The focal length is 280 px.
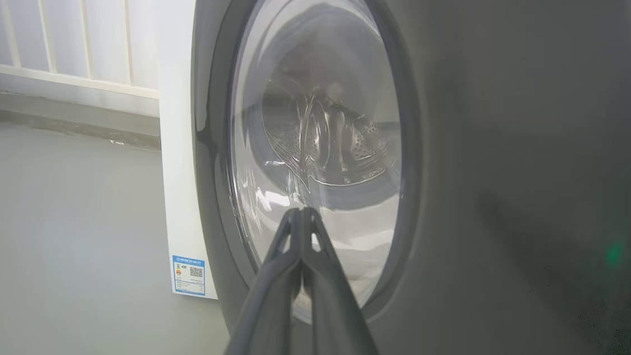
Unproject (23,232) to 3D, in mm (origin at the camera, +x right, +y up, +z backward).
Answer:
(-760, -145, -675)

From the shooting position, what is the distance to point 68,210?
0.781 meters

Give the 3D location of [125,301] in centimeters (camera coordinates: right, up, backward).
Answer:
(-40.6, -26.6, -58.2)

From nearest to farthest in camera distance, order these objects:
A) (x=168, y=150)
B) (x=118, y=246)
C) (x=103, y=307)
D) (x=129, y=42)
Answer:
(x=168, y=150), (x=103, y=307), (x=118, y=246), (x=129, y=42)

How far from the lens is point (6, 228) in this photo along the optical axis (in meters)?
0.667

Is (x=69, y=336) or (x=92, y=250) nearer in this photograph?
(x=69, y=336)

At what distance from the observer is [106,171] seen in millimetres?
984

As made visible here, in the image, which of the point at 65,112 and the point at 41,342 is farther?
the point at 65,112

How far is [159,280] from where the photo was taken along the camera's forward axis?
25.28 inches

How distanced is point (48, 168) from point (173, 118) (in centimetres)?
89.4

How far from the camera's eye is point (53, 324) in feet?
1.662

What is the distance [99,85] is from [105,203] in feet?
1.829

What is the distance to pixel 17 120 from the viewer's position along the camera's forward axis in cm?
106.7

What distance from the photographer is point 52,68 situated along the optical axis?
101.4 cm

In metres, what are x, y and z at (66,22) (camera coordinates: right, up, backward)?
(-0.918, 0.572, -0.929)

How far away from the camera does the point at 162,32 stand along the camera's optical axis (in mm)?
352

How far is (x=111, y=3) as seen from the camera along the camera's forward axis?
0.912 metres

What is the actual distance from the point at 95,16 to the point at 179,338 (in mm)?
1122

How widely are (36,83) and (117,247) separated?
101.2cm

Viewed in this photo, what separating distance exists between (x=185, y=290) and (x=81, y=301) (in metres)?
0.213

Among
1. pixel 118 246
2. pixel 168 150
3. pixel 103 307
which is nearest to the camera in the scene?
pixel 168 150

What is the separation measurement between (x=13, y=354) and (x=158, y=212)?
44.4 cm
